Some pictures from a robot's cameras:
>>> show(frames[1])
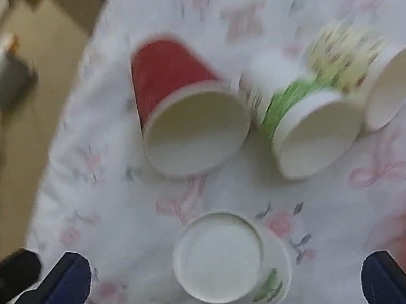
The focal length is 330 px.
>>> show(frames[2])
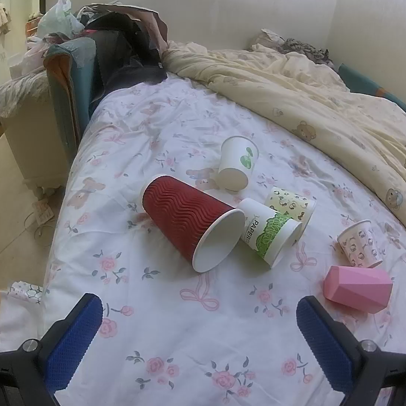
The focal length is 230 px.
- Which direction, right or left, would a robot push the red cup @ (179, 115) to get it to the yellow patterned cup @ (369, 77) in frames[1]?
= right
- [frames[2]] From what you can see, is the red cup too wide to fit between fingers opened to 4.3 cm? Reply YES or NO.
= YES
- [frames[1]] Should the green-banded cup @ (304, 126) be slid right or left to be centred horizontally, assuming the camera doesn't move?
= left
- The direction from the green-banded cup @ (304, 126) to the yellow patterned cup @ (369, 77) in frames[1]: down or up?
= up
